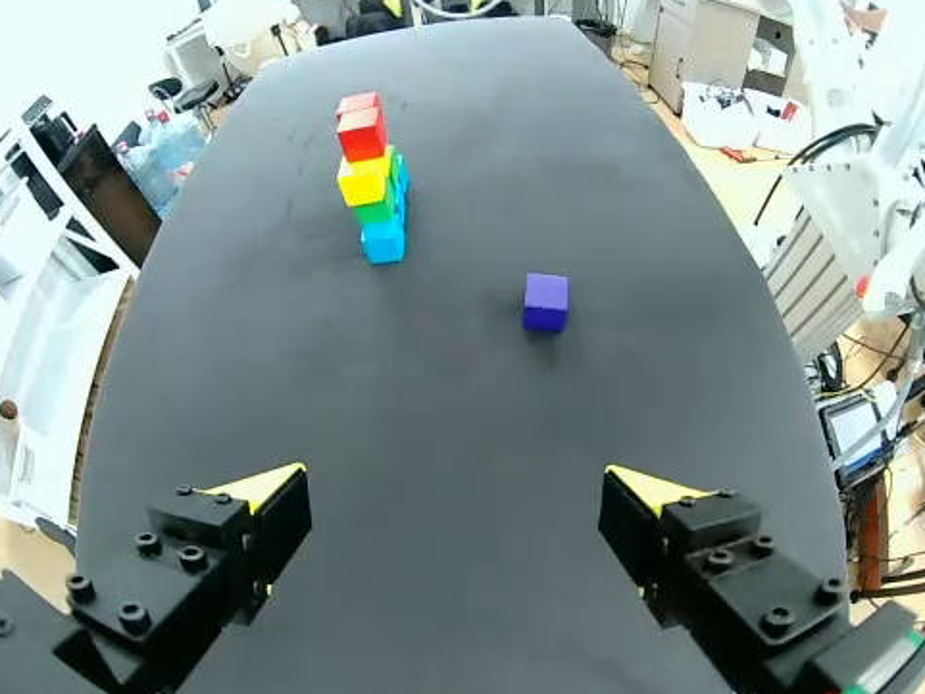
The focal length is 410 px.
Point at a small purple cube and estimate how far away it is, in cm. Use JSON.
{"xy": [547, 291], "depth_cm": 28.0}
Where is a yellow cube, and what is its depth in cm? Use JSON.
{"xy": [364, 179], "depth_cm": 28.4}
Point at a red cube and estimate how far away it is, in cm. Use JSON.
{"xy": [360, 131], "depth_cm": 26.6}
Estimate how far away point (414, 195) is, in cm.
39.1
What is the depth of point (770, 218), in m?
1.310
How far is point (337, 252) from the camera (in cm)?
36.2
